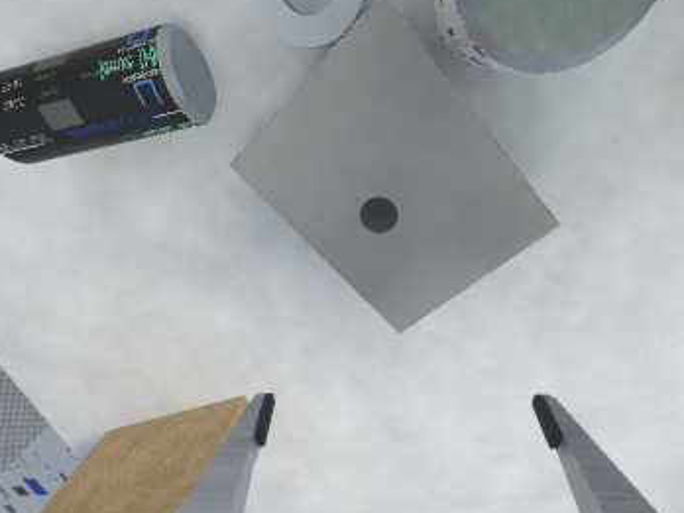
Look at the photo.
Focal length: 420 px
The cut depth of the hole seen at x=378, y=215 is 2.8cm.
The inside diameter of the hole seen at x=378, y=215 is 2.1cm.
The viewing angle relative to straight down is 26°.
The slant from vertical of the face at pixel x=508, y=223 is 90°.
